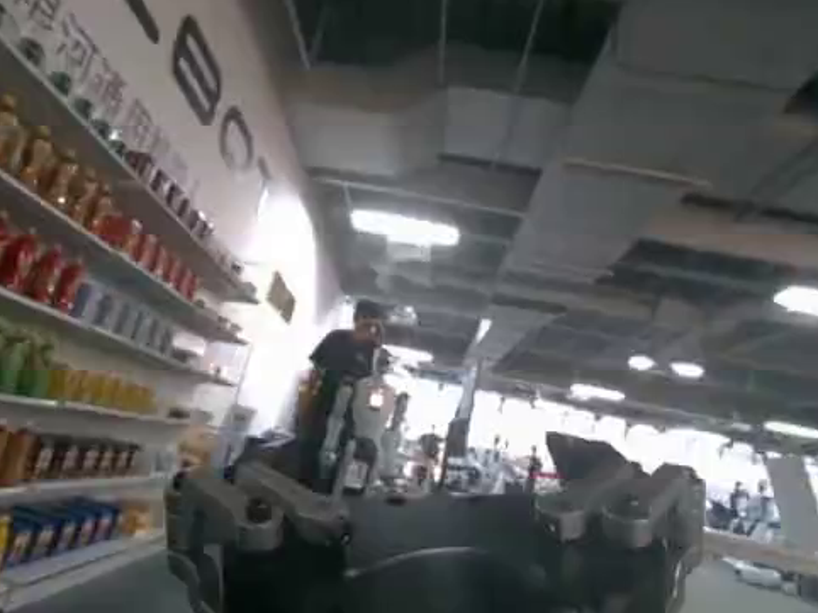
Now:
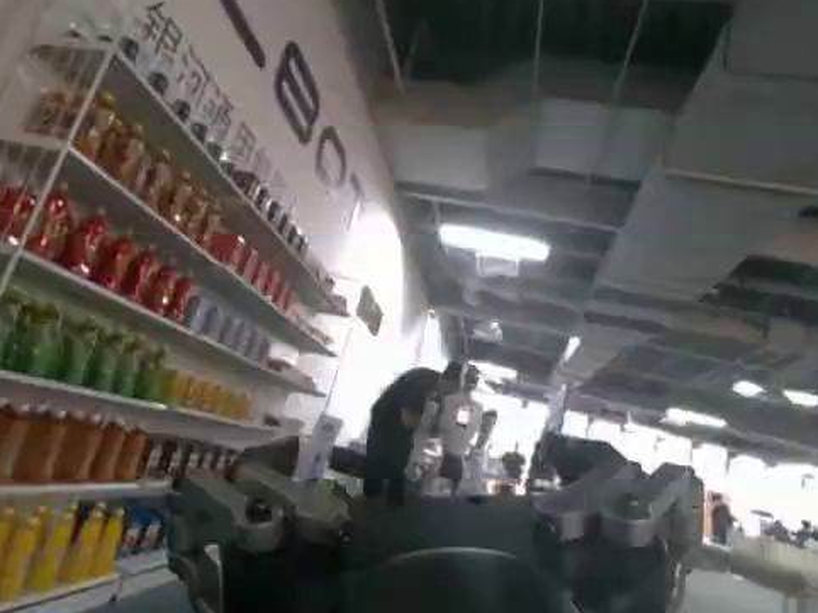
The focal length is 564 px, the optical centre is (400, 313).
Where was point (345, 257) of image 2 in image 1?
[253, 242]
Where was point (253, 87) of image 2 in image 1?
[146, 62]
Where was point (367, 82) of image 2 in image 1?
[271, 62]
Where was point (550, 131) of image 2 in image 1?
[456, 118]
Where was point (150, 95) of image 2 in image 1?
[20, 64]
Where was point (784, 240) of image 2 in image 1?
[670, 225]
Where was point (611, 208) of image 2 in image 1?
[516, 194]
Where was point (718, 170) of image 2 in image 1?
[611, 159]
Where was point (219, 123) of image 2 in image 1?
[108, 99]
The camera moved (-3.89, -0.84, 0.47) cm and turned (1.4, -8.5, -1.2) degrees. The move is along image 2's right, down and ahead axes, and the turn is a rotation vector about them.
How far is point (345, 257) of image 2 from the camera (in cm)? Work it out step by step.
In image 1: (253, 242)
Lens distortion: small
With the camera's turn undone = (253, 242) rotated by (-1.4, 8.5, 1.2) degrees = (341, 256)
Disparity in x = 341 - 345 = -4 px, too small to triangulate
Estimated depth ≈ 487.1 cm
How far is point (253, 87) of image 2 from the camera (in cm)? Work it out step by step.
In image 1: (146, 62)
Lens distortion: small
With the camera's turn undone = (146, 62) rotated by (-1.4, 8.5, 1.2) degrees = (248, 87)
Disparity in x = 248 - 253 = -5 px, too small to triangulate
Estimated depth ≈ 297.3 cm
